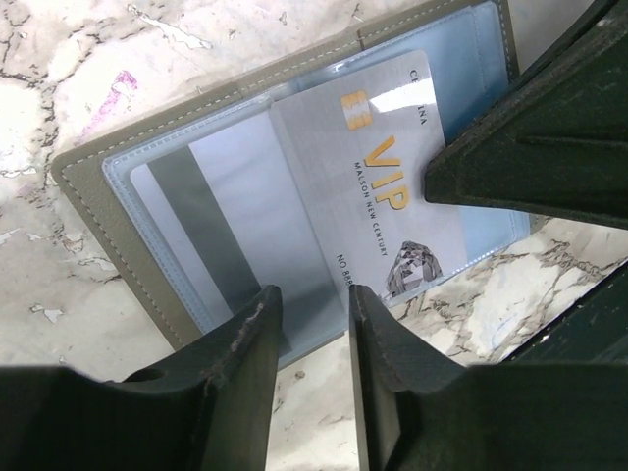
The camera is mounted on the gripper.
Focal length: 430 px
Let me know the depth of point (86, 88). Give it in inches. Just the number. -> 4.9
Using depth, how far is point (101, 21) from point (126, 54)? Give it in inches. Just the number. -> 0.4
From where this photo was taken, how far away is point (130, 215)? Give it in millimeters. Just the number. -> 137
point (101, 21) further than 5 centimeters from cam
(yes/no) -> yes
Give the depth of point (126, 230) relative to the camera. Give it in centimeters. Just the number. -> 13.8
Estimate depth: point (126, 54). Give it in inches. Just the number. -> 4.9
